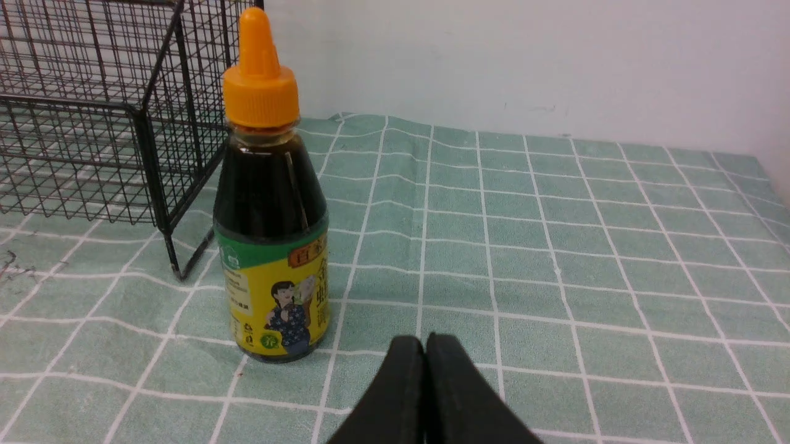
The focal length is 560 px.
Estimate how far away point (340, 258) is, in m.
0.395
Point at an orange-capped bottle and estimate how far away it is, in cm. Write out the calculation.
Position in the image: (268, 203)
Edge pixels: (217, 184), (319, 184)
Span in pixels = 319 - 217 = 102 px
Physical span ~ 4.7 cm
Depth = focal length * physical span / span in pixels = 560 * 4.7 / 102 = 25.8 cm
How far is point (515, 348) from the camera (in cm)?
33.5
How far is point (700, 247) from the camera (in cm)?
44.0
